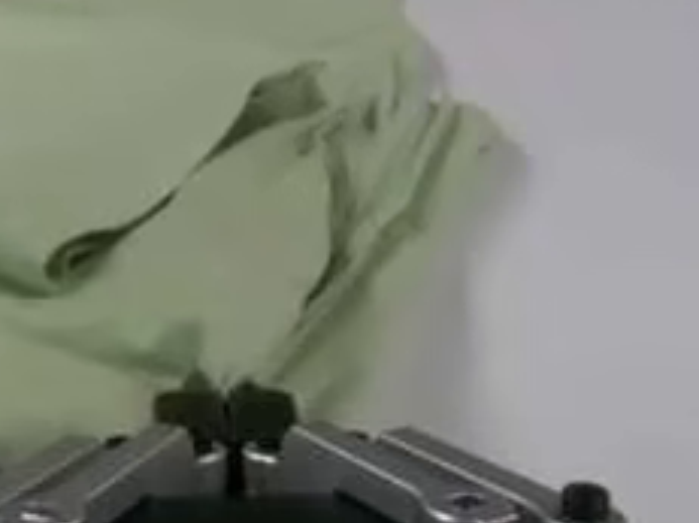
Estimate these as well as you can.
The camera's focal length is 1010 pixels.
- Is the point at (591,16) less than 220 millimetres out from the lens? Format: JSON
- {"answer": false}
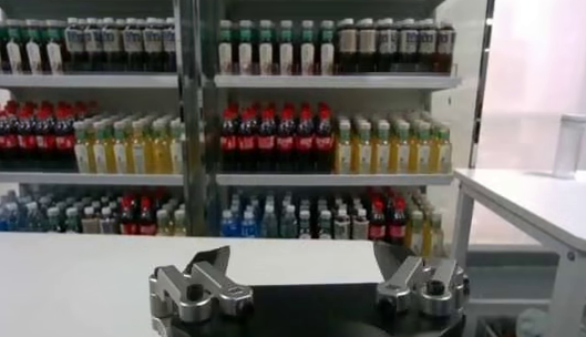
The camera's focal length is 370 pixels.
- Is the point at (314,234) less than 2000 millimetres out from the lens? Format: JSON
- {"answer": true}
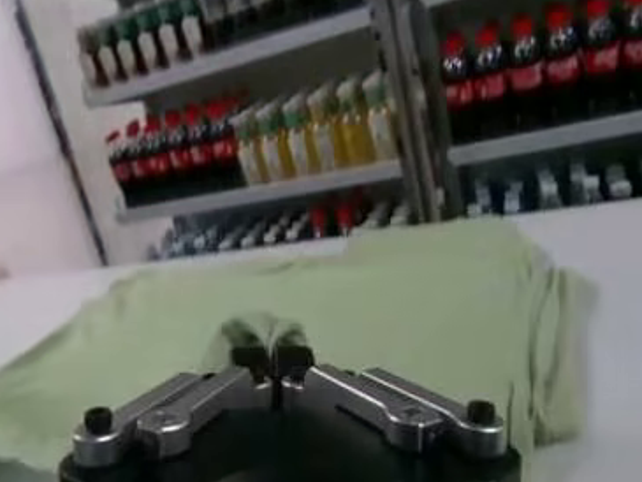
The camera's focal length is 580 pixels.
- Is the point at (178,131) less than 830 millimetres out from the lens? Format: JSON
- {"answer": false}
